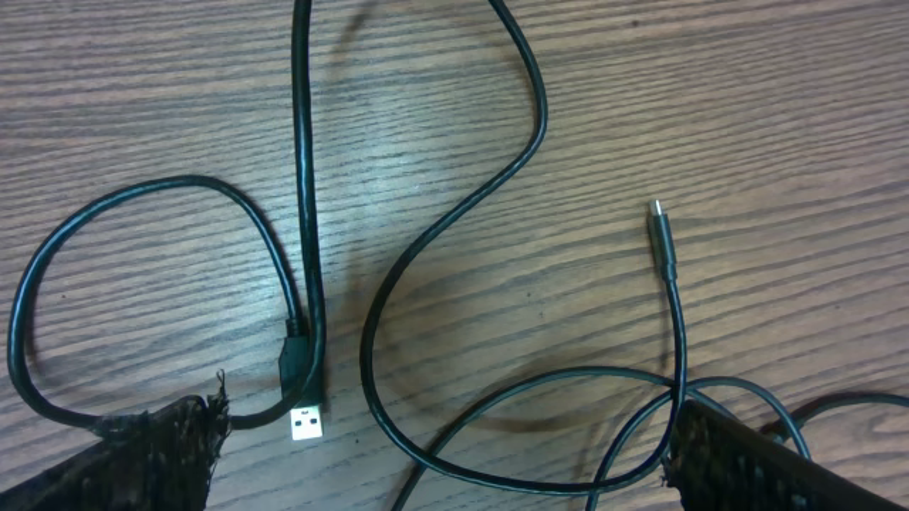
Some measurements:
Q: If the end effector travels 0.2 m straight along where it's pointed, does it stop short of the thin silver-tipped plug at pixel (659, 226)?
A: no
Q: What lateral offset separates the thin silver-tipped plug at pixel (659, 226) from the gripper's fingertips? I need it in m. Roughly is fine. Number only. Use signs: + is left.
A: -0.09
Q: What is the forward (approach-axis) distance from the jaw tips to the USB plug at pixel (303, 412)? I need it in m. Roughly is fine. Number only.
A: 0.07
